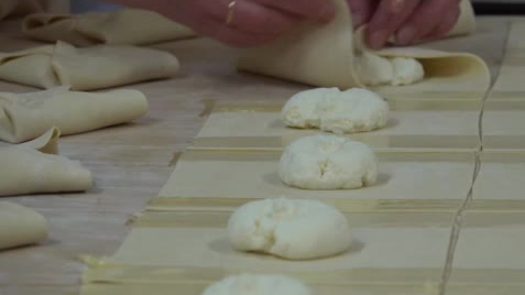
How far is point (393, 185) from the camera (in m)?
1.026
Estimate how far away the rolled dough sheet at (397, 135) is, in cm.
113.0
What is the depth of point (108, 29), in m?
1.356
